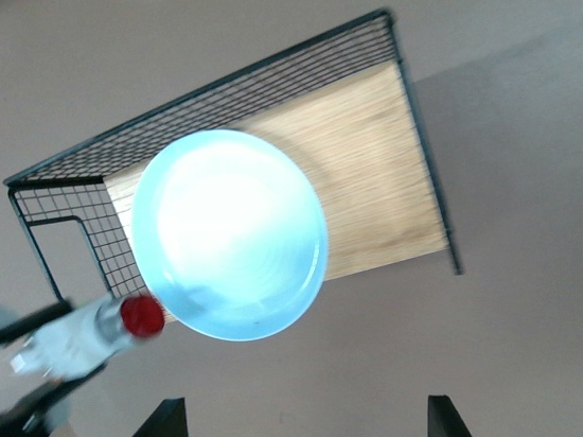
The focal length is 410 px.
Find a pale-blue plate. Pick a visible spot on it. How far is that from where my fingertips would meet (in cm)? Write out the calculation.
Where the fingertips would meet: at (307, 404), depth ≈ 16.4 cm
Pale-blue plate: at (228, 234), depth ≈ 36.8 cm
Forward = object depth − fingertip depth = 36.8 − 16.4 = 20.4 cm
Right of the fingertips ≈ -8.4 cm
Down from the fingertips ≈ -7.8 cm
Total distance = √(forward² + right² + down²) = √(20.4² + (-8.4)² + (-7.8)²) = 23.4 cm
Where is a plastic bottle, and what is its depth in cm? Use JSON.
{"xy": [100, 329], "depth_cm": 31.1}
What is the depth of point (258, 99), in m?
0.303
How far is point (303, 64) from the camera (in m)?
0.266
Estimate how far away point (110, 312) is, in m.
0.312
